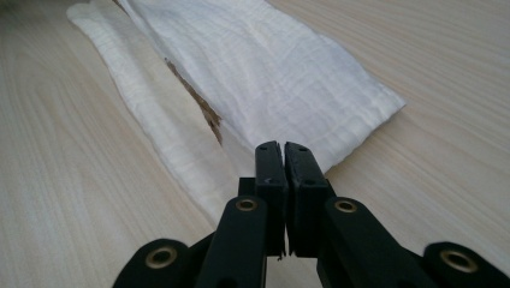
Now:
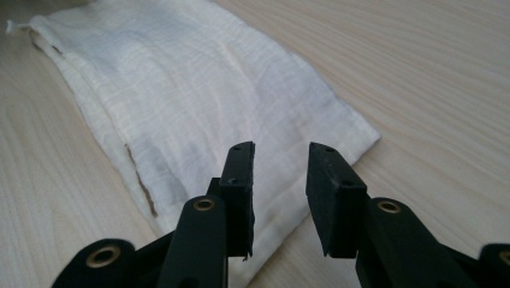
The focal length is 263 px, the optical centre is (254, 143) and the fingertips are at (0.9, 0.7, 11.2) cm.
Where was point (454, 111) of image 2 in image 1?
[464, 91]
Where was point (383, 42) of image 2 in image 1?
[394, 28]
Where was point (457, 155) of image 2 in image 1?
[468, 130]
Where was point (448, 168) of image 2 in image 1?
[459, 142]
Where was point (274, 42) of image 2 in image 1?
[301, 24]
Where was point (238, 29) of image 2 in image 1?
[266, 10]
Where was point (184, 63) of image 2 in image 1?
[214, 39]
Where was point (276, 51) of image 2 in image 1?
[303, 31]
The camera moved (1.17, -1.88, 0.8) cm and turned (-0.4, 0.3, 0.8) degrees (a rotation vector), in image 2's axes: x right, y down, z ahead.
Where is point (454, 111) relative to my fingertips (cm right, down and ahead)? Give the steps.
In image 1: (464, 91)
Lens distortion: small
Corrected for the turn = (464, 91) rotated by (0.4, -0.3, -0.8) degrees = (461, 86)
Shift in y = 86 - 111 = -25 px
Pixels from centre = 86 - 143 = -57 px
Depth = (focal length * move down - pixels from centre * move ahead) / shift = (263 * (-1.88) - (-57) * 0.8) / (-25) = (-494.44 - (-45.6)) / (-25) = -448.84 / (-25) = 18.0 cm
Right of the camera: about 13.9 cm
Down from the camera: about -2.3 cm
From the fingertips = (right, down, depth) - fingertips = (13.9, -2.3, 18.0) - (0.9, 0.7, 11.2) = (13.0, -3.0, 6.8) cm
If I closed now, would that point be between the fingertips? no
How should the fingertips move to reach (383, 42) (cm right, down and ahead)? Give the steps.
In image 1: (394, 28)
Lens distortion: small
Corrected for the turn = (394, 28) rotated by (0.4, -0.3, -0.8) degrees = (391, 24)
Shift in y = 24 - 42 = -18 px
Pixels from centre = 24 - 143 = -119 px
Depth = (focal length * move down - pixels from centre * move ahead) / shift = (263 * (-1.88) - (-119) * 0.8) / (-18) = (-494.44 - (-95.2)) / (-18) = -399.24 / (-18) = 22.2 cm
Right of the camera: about 11.0 cm
Down from the camera: about -8.7 cm
From the fingertips = (right, down, depth) - fingertips = (11.0, -8.7, 22.2) - (0.9, 0.7, 11.2) = (10.1, -9.4, 11.0) cm
If I closed now, would that point be between the fingertips? no
